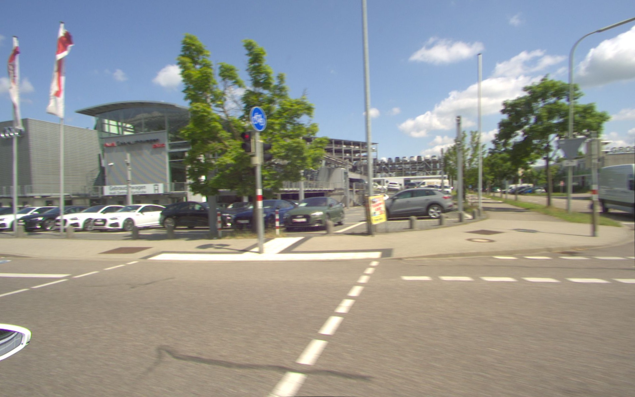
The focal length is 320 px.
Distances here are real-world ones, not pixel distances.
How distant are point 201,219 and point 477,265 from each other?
13531 millimetres

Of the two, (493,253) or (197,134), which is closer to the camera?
(493,253)

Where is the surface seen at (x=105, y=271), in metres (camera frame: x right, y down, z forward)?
(-4.69, 1.41, 7.16)

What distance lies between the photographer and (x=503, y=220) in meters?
15.1

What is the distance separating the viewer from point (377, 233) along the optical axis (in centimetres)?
1137

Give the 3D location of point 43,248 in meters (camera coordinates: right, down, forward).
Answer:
(-9.02, 1.38, 10.68)

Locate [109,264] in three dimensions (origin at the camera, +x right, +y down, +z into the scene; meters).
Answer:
(-5.08, 1.40, 7.91)

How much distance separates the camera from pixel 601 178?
19.4 m

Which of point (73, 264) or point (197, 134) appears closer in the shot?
point (73, 264)

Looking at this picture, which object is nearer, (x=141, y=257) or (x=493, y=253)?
(x=493, y=253)

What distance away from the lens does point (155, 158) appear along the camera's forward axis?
35.3 meters

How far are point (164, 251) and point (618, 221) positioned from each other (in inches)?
773

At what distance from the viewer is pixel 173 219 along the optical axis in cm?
1707

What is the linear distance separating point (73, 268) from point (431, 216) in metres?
14.9

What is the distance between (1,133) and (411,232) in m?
55.5

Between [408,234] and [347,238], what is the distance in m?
2.31

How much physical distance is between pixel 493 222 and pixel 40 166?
51.8 metres

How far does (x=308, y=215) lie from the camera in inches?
509

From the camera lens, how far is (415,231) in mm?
11840

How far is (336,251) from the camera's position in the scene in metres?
8.59

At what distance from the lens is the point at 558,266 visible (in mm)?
6539

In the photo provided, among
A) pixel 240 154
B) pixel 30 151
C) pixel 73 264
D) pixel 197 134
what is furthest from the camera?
pixel 30 151

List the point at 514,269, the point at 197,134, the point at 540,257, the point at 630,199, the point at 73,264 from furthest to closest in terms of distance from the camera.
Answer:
the point at 630,199 > the point at 197,134 > the point at 73,264 > the point at 540,257 > the point at 514,269
